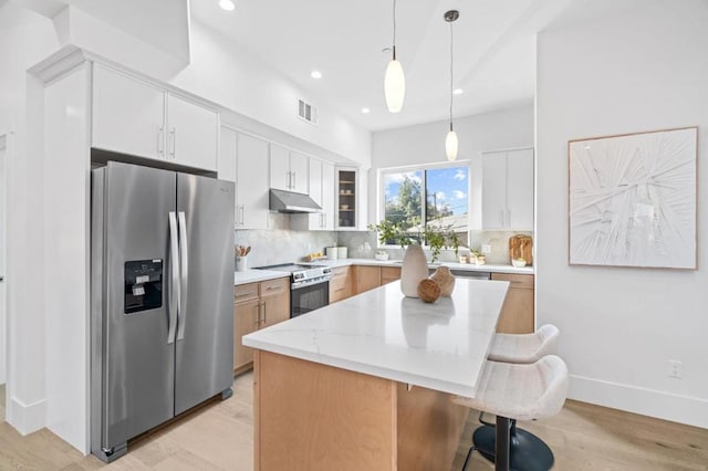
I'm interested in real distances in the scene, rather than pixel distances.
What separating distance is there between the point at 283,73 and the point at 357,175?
6.97 feet

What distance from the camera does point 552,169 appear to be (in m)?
2.86

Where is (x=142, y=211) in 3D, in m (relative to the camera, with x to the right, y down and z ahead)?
(-1.37, -0.15, 2.10)

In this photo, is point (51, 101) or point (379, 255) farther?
point (379, 255)

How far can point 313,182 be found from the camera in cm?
452

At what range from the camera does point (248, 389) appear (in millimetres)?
2883

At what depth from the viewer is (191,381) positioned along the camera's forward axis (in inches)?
94.8

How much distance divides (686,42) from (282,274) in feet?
12.7

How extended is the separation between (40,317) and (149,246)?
3.28 feet

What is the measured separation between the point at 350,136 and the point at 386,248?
1891 mm

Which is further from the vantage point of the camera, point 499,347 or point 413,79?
point 413,79

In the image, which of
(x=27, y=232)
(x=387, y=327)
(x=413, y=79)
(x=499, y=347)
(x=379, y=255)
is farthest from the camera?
(x=379, y=255)

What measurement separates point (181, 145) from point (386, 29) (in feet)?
6.17

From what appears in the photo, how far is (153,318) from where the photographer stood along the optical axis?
216cm

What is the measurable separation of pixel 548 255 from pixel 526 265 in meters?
1.36

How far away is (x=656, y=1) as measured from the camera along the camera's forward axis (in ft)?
8.10

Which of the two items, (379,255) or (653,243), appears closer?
(653,243)

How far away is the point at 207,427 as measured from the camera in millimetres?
2320

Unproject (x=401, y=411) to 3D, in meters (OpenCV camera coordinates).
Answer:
(0.16, 0.62, 1.14)

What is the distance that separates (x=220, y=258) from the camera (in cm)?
262

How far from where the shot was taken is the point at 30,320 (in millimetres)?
2240

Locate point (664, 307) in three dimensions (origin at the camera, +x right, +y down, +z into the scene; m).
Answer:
(2.36, 0.55, 2.47)

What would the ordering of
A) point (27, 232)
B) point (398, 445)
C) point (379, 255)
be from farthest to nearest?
point (379, 255), point (27, 232), point (398, 445)
